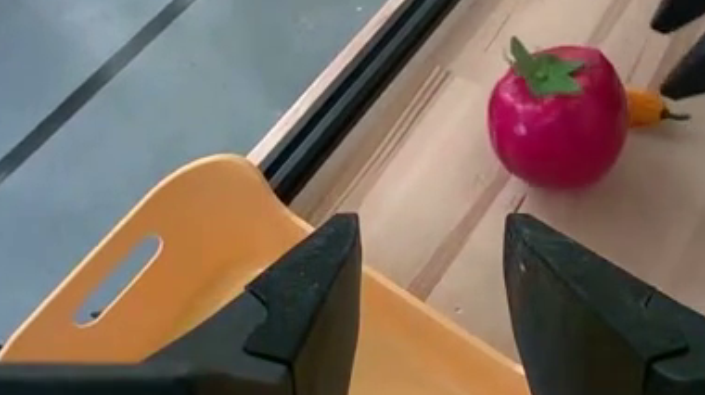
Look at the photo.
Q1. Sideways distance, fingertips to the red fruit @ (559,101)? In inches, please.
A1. It comes to 2.6in right.

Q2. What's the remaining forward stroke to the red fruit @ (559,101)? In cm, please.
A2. I'd say 15.7cm.

